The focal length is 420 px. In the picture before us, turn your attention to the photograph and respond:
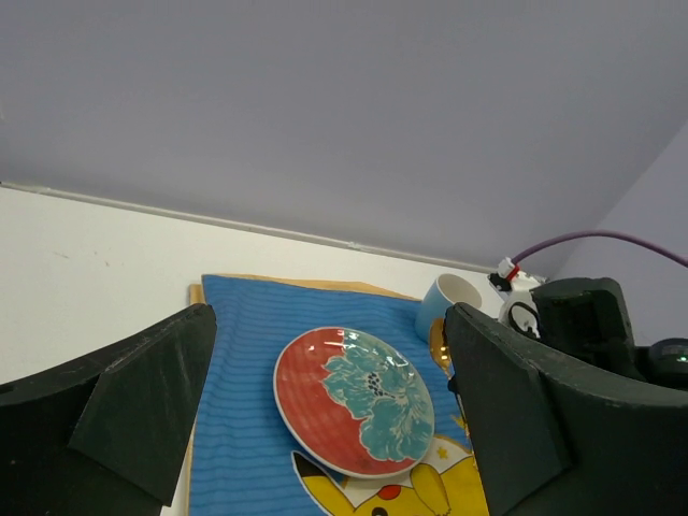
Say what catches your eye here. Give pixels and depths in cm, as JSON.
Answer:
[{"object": "plate", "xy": [354, 401], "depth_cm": 53.9}]

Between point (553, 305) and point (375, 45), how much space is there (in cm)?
46.5

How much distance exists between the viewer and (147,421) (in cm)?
10.1

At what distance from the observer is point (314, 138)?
70.4cm

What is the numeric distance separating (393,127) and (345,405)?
0.46m

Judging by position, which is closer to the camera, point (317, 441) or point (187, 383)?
point (187, 383)

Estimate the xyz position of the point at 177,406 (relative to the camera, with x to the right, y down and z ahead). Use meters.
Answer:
(-0.048, 0.041, 0.119)

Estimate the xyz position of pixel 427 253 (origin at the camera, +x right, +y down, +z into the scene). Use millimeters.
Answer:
(177, -24, 926)

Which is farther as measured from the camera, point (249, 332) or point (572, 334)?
point (249, 332)

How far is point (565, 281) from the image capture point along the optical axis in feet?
1.28

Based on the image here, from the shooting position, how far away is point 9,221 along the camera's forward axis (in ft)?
1.87

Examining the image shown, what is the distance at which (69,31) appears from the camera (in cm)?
54.1

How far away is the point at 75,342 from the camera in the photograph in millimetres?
469

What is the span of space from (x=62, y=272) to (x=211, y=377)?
9.87 inches

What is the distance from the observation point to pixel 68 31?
1.775 feet

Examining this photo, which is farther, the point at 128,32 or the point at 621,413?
the point at 128,32

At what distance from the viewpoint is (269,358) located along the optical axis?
1.784 feet

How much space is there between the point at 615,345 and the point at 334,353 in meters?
0.34
